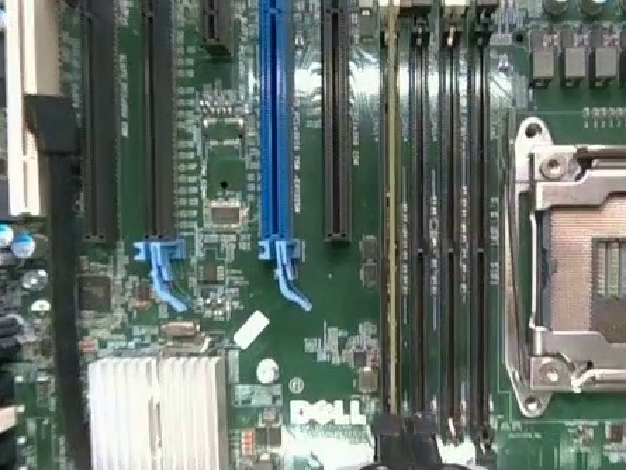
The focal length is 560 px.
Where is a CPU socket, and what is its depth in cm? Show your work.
Position in the image: (615, 237)
Opposite edges: (616, 147), (618, 392)
Size in the image = √((618 - 616)² + (392 - 147)²) = 245 px
Physical size ≈ 8.4 cm
Depth = focal length · physical size / size in the image = 560 · 8.4 / 245 = 19.2 cm
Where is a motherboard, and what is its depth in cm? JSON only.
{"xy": [400, 166], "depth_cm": 19.1}
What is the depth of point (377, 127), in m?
0.192
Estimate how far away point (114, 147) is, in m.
0.193
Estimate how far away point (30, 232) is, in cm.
18.9
